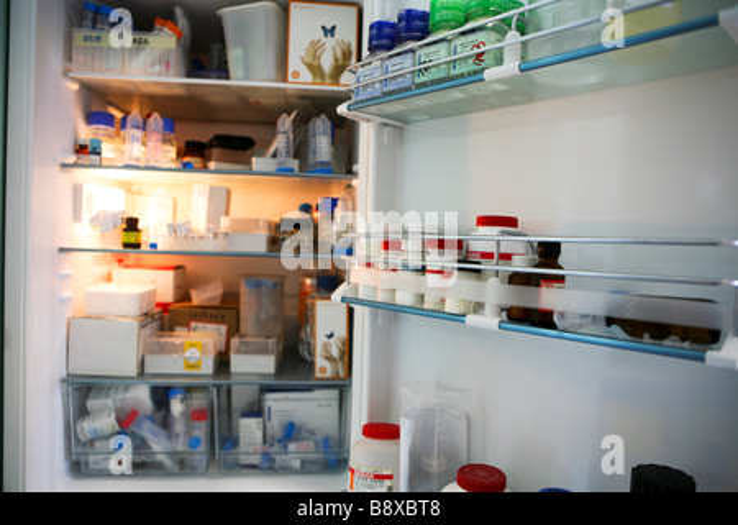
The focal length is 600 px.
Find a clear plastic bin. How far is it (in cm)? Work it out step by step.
Position in the image: (136, 429)
Opposite edges: (66, 425), (210, 433)
Size in pixels = √((210 - 66)² + (433 - 425)²) = 144 px
Real size ≈ 27.6 cm
Distance = focal length × real size / size in pixels = 600 × 27.6 / 144 = 115.0 cm
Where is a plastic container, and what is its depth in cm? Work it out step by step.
Position in the image: (261, 307)
Opposite edges: (261, 276), (263, 337)
Size in pixels = √((263 - 261)² + (337 - 276)²) = 61 px
Real size ≈ 12.8 cm
Distance = focal length × real size / size in pixels = 600 × 12.8 / 61 = 125.9 cm
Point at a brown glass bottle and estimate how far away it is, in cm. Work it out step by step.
Position in the image: (546, 281)
Opposite edges: (542, 327), (550, 243)
Size in pixels = √((550 - 542)² + (327 - 243)²) = 84 px
Real size ≈ 9.8 cm
Distance = focal length × real size / size in pixels = 600 × 9.8 / 84 = 70.0 cm
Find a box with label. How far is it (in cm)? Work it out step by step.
Position in the image: (109, 343)
Opposite edges: (68, 356), (159, 328)
Size in pixels = √((159 - 68)² + (356 - 328)²) = 95 px
Real size ≈ 18.0 cm
Distance = focal length × real size / size in pixels = 600 × 18.0 / 95 = 113.7 cm
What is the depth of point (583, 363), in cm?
75.9
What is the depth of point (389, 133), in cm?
94.4
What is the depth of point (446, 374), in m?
0.896
